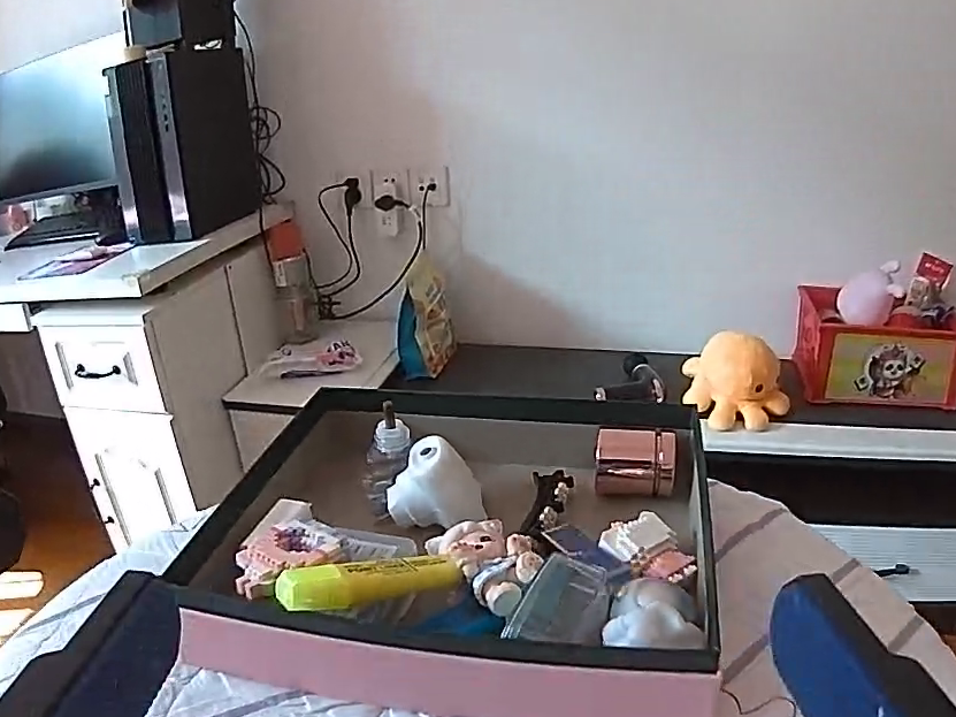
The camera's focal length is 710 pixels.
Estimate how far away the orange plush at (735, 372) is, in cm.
120.2
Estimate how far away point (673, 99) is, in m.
1.234
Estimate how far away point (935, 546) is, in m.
1.032
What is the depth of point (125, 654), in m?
0.091
